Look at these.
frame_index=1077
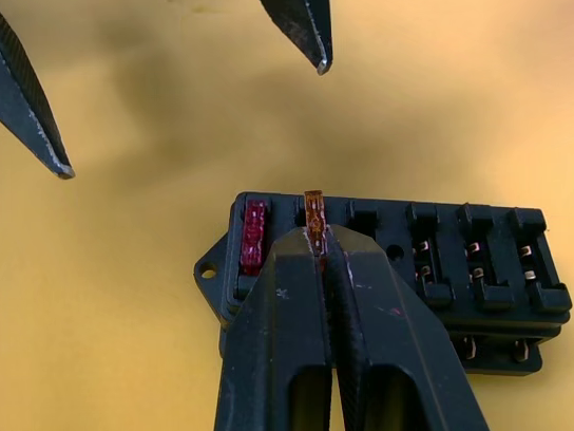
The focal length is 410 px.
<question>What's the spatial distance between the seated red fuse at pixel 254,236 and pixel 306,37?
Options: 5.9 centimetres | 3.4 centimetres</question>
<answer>5.9 centimetres</answer>
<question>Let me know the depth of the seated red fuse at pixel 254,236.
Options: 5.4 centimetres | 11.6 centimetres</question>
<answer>11.6 centimetres</answer>
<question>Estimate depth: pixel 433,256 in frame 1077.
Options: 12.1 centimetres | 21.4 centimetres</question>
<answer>12.1 centimetres</answer>
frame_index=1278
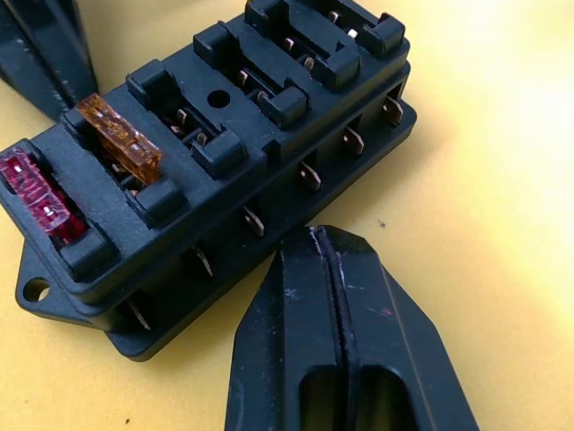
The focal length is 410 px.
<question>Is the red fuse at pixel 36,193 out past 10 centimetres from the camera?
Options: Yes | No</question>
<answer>No</answer>
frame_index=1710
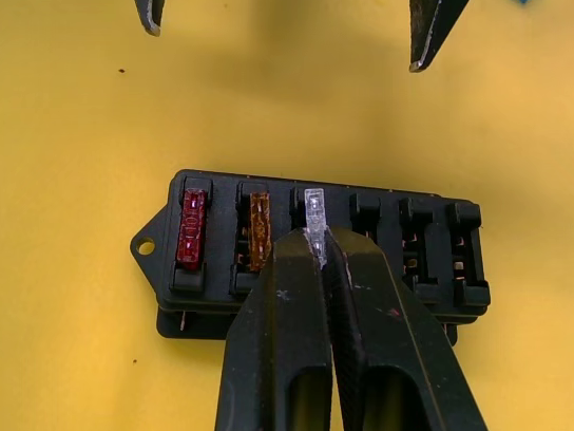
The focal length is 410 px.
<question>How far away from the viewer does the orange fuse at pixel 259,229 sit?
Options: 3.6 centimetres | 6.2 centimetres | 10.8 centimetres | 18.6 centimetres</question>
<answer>10.8 centimetres</answer>
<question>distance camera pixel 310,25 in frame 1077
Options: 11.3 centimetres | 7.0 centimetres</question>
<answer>11.3 centimetres</answer>
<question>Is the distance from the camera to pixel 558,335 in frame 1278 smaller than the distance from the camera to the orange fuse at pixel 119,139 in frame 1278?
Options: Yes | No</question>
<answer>No</answer>
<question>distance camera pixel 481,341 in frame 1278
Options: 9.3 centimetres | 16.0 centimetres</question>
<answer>9.3 centimetres</answer>
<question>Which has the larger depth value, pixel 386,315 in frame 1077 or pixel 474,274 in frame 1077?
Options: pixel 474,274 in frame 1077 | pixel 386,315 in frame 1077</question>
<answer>pixel 474,274 in frame 1077</answer>
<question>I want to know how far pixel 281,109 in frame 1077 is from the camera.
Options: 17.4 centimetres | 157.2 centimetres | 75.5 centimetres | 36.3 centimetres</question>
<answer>17.4 centimetres</answer>
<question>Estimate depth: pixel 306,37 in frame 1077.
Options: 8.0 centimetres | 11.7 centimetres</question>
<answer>11.7 centimetres</answer>
